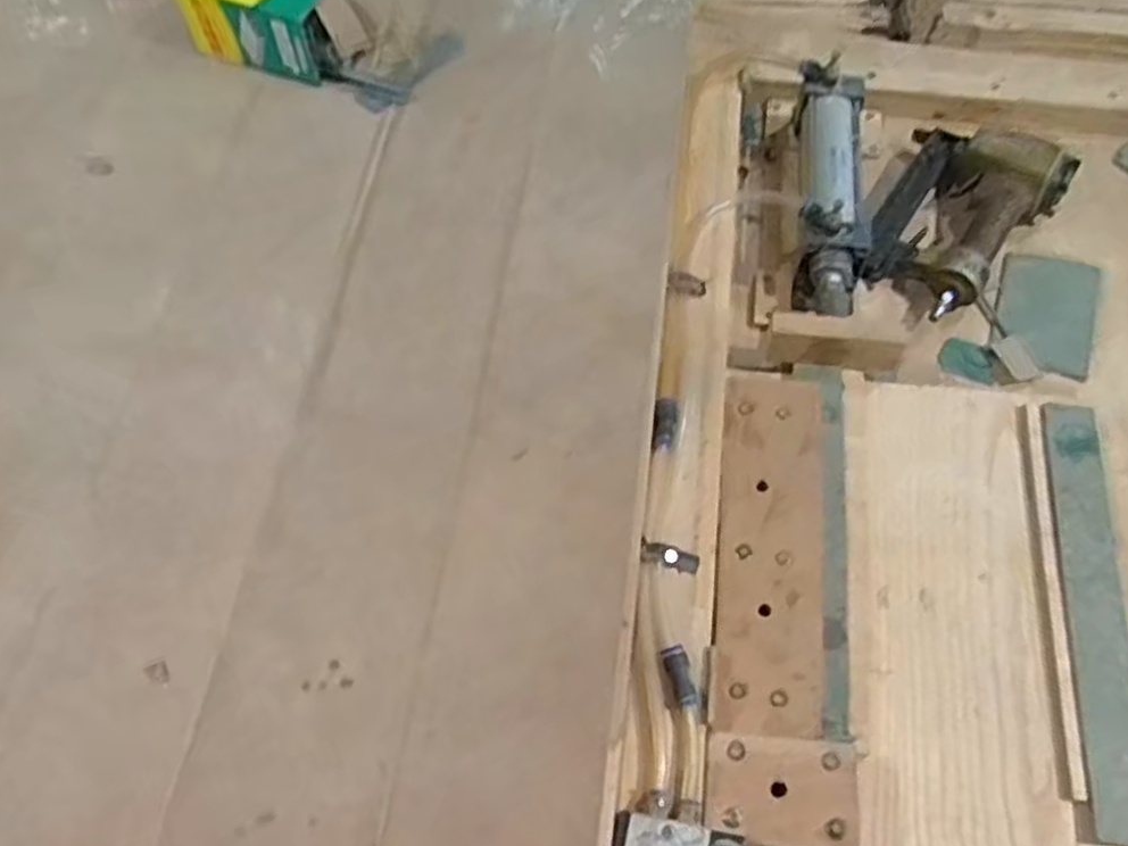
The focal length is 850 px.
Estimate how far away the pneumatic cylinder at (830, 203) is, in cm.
83.3
